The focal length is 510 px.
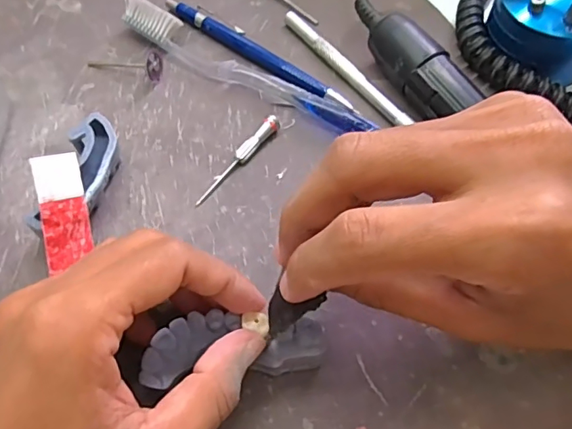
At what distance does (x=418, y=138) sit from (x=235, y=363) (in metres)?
0.097

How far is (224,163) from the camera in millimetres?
256

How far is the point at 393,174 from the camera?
14.4 centimetres

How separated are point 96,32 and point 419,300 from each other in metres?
0.250

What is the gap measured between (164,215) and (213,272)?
76mm

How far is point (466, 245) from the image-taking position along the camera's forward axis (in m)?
0.129

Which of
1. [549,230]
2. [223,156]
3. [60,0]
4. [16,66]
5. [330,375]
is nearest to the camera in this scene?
[549,230]

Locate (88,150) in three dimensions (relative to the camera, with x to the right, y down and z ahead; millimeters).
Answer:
(-95, -31, 237)

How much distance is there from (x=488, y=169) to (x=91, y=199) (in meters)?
0.167

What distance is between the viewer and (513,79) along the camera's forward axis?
0.268 meters

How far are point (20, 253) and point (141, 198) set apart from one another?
62mm

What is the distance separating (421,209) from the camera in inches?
5.36

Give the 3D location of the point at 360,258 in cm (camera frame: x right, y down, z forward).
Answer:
(1.9, 1.2, 13.6)

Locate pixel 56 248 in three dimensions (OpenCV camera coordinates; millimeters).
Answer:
(-100, 15, 214)

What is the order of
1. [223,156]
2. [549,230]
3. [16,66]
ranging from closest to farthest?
[549,230]
[223,156]
[16,66]

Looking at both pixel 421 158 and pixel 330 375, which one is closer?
pixel 421 158

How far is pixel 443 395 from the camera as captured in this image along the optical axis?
203 mm

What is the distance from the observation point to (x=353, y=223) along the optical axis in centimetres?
13.8

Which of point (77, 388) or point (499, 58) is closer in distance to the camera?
point (77, 388)

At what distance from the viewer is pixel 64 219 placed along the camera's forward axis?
0.215 m

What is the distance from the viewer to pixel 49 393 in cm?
13.6

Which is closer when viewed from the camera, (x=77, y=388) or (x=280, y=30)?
(x=77, y=388)
